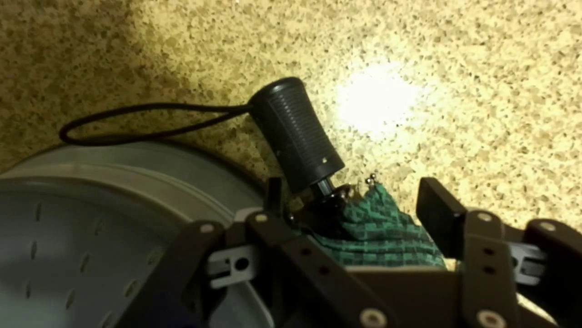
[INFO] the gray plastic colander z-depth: 12.9 centimeters
